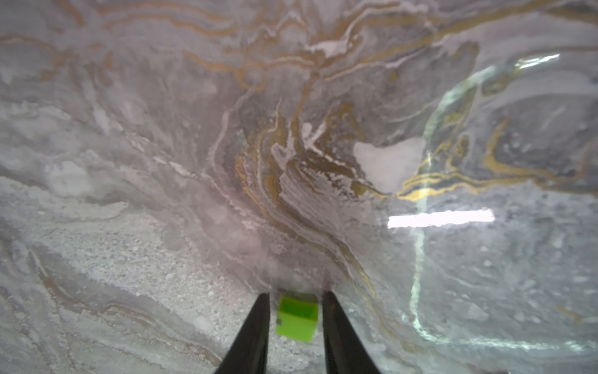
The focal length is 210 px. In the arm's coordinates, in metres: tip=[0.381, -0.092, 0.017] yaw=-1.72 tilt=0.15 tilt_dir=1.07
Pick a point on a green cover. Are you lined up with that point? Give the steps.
Green cover: pixel (297, 318)
Where the gripper would land: (296, 302)
Offset right in the image: about 0.001 m
Offset up in the image: about -0.006 m
Image right, in the arm's axes = (cos(yaw), sin(yaw)) = (cos(-1.72), sin(-1.72)) = (-0.149, -0.989)
Image up, in the arm's axes = (-sin(yaw), cos(yaw)) = (0.989, -0.149)
Move = offset right * image right + offset up * image up = 0.001 * (-0.149, -0.989) + (-0.006) * (0.989, -0.149) = (-0.006, 0.000) m
Goal = tip + move = (0.381, -0.092) + (-0.006, 0.000) = (0.375, -0.092) m
Distance to move = sqrt((-0.006)^2 + 0.000^2) = 0.006 m
Lined up (within 0.02 m)? 0.006 < 0.02, so yes
